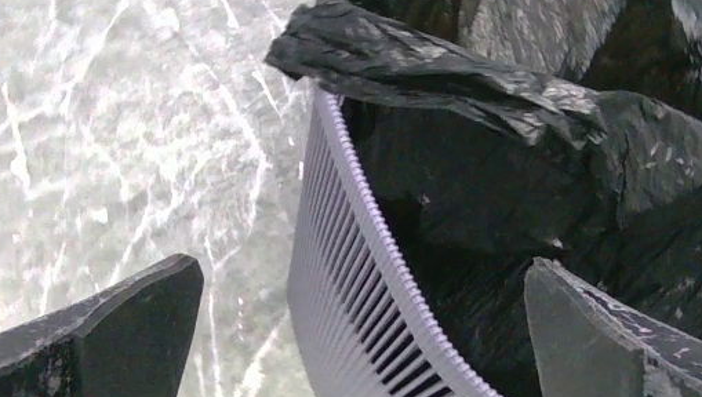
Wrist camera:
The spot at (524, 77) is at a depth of 19.8 cm.
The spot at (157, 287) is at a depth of 12.3 cm.
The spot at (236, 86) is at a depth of 59.8 cm.
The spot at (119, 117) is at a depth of 55.3 cm.
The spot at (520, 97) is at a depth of 19.5 cm.
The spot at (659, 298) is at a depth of 24.6 cm.
